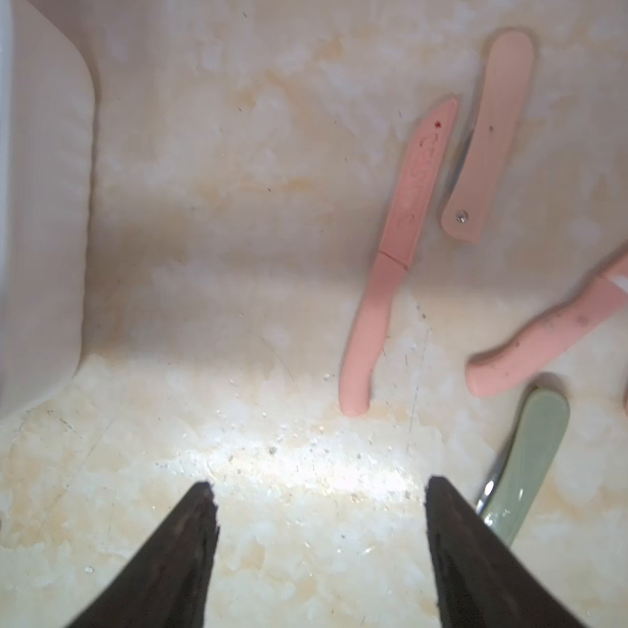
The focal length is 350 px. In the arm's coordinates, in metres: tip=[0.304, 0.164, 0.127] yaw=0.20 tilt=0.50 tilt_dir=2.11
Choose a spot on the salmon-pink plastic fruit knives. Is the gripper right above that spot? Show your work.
Salmon-pink plastic fruit knives: at (397, 245)
Going straight down, the gripper lands at: (348, 405)
Offset right in the picture ≈ 0.028 m
Offset up in the picture ≈ 0.086 m
Picture right, in the arm's axes = (cos(yaw), sin(yaw)) = (cos(0.20), sin(0.20)) = (0.980, 0.199)
Picture up, in the arm's axes = (-sin(yaw), cos(yaw)) = (-0.199, 0.980)
Move = offset right * picture right + offset up * picture up = 0.028 * (0.980, 0.199) + 0.086 * (-0.199, 0.980) = (0.010, 0.090) m
Target = tip + move = (0.304, 0.164) + (0.010, 0.090) = (0.314, 0.254) m
Length of the move = sqrt(0.010^2 + 0.090^2) = 0.091 m
Lined up (within 0.02 m)? 0.091 >= 0.02, so no
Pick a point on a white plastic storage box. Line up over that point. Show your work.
White plastic storage box: at (43, 217)
Going straight down, the gripper lands at: (348, 405)
Offset right in the picture ≈ -0.163 m
Offset up in the picture ≈ 0.096 m
Picture right, in the arm's axes = (cos(yaw), sin(yaw)) = (cos(0.20), sin(0.20)) = (0.980, 0.199)
Picture up, in the arm's axes = (-sin(yaw), cos(yaw)) = (-0.199, 0.980)
Move = offset right * picture right + offset up * picture up = -0.163 * (0.980, 0.199) + 0.096 * (-0.199, 0.980) = (-0.179, 0.062) m
Target = tip + move = (0.304, 0.164) + (-0.179, 0.062) = (0.125, 0.226) m
Length of the move = sqrt((-0.179)^2 + 0.062^2) = 0.189 m
Lined up to begin with (within 0.02 m)? 0.189 >= 0.02, so no
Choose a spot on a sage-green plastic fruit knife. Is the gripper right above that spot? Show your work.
Sage-green plastic fruit knife: at (527, 451)
Going straight down, the gripper lands at: (348, 405)
Offset right in the picture ≈ 0.098 m
Offset up in the picture ≈ -0.020 m
Picture right, in the arm's axes = (cos(yaw), sin(yaw)) = (cos(0.20), sin(0.20)) = (0.980, 0.199)
Picture up, in the arm's axes = (-sin(yaw), cos(yaw)) = (-0.199, 0.980)
Move = offset right * picture right + offset up * picture up = 0.098 * (0.980, 0.199) + (-0.020) * (-0.199, 0.980) = (0.100, 0.000) m
Target = tip + move = (0.304, 0.164) + (0.100, 0.000) = (0.404, 0.164) m
Length of the move = sqrt(0.100^2 + 0.000^2) = 0.100 m
Lined up (within 0.02 m)? 0.100 >= 0.02, so no
